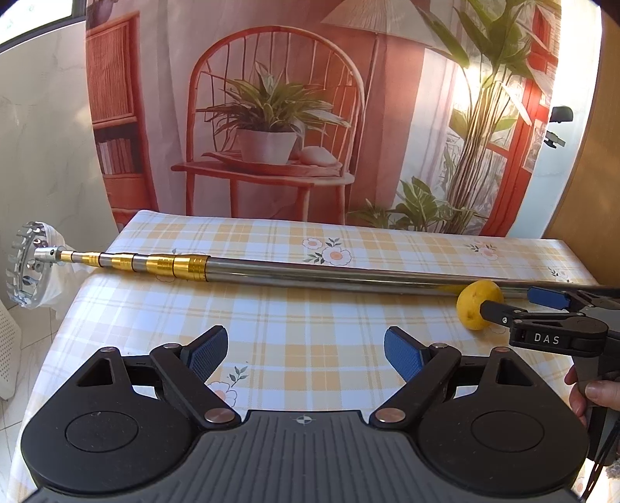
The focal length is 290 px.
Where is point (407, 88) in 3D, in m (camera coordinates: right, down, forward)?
(0.214, -0.367, 0.507)

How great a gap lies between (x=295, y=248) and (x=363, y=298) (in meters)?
0.12

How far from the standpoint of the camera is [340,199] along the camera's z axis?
2.271ft

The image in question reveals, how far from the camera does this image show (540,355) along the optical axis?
24.4 centimetres

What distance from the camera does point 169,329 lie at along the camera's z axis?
0.829ft

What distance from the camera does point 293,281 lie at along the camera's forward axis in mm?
297

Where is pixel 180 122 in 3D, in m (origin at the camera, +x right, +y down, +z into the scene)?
(-0.290, -0.323, 0.571)

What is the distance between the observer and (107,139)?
0.58m

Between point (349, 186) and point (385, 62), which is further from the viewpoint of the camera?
point (349, 186)

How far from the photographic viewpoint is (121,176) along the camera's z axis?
0.65 metres

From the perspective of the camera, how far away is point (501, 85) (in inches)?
18.08

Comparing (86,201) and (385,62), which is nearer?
(385,62)

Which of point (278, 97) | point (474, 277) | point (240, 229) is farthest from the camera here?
point (278, 97)

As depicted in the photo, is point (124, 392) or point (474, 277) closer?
point (124, 392)

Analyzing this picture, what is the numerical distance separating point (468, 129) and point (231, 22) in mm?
571

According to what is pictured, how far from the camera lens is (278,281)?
0.30 m

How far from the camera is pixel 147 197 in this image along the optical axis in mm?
695

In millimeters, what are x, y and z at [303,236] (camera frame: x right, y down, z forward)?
(-3, -34, 396)

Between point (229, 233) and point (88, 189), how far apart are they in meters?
0.86

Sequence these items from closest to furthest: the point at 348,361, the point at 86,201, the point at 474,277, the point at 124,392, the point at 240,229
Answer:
the point at 124,392 → the point at 348,361 → the point at 474,277 → the point at 240,229 → the point at 86,201

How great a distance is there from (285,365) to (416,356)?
0.16 meters

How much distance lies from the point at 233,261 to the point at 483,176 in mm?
647

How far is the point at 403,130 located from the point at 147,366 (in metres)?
0.65
